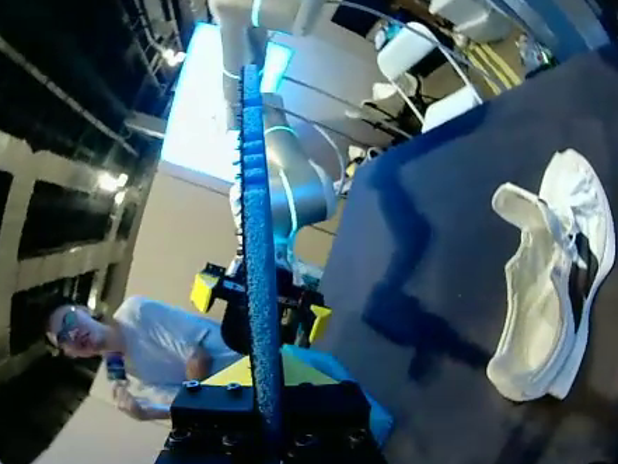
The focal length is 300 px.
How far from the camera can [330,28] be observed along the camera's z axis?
223.8 cm

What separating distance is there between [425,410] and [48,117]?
463.3 centimetres

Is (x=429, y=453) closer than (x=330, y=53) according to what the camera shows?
Yes

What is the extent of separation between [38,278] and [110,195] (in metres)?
2.236

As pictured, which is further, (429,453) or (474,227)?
(474,227)

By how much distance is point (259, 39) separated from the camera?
427 mm

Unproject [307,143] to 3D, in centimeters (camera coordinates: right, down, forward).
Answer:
(-0.2, -69.7, 227.7)

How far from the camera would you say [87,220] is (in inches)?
170.29

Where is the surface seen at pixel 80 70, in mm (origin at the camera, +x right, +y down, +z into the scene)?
(-3124, -2353, 2785)

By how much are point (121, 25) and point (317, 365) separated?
16.939ft

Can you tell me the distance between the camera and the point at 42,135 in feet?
8.553

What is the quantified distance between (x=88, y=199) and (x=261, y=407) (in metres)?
5.699

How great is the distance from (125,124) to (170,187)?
3.523 meters

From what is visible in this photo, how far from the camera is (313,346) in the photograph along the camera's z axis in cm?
91.6

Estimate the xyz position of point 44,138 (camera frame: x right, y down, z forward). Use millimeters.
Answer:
(-3521, -1336, 2657)

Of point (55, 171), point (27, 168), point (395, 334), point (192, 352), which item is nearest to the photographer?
point (395, 334)

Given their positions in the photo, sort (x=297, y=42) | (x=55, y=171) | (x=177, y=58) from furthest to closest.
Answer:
(x=177, y=58), (x=55, y=171), (x=297, y=42)

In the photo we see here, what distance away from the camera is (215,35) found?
1.481 m

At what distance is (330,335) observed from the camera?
0.835 m

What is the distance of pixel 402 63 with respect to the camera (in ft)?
4.007

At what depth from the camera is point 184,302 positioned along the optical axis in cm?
229.2

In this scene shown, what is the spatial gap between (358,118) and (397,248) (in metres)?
1.798

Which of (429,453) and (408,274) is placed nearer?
(429,453)
